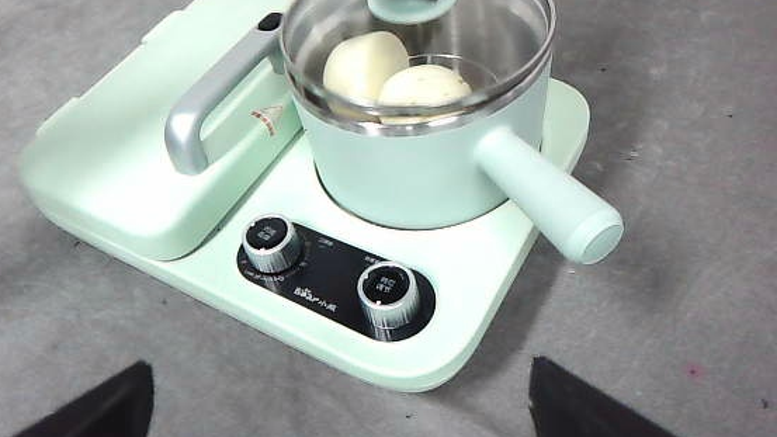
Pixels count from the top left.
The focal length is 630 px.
Would the knob at x=273, y=245 have to move rightward in the image to sit directly above or below the pot handle at x=578, y=222?
=> yes
Suppose a detector swapped the horizontal pixel positions of the knob at x=273, y=245 and the pot handle at x=578, y=222, with x growing rightward. Would the x-value it gives the pot handle at x=578, y=222 be too large or too small?
=> too small
